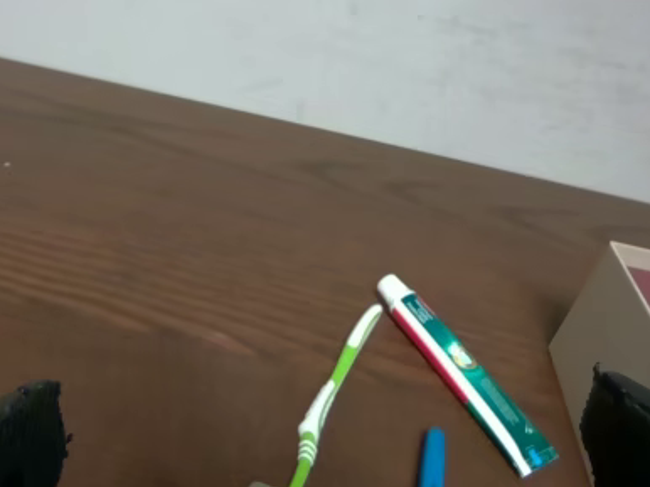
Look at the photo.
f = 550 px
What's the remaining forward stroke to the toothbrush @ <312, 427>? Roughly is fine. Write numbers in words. Five inches.
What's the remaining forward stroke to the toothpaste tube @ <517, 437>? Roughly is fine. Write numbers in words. Five inches.
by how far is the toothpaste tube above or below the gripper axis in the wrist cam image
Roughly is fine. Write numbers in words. Seven inches down.
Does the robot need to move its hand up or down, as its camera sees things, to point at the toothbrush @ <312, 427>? Down.
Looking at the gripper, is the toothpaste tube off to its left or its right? Right.
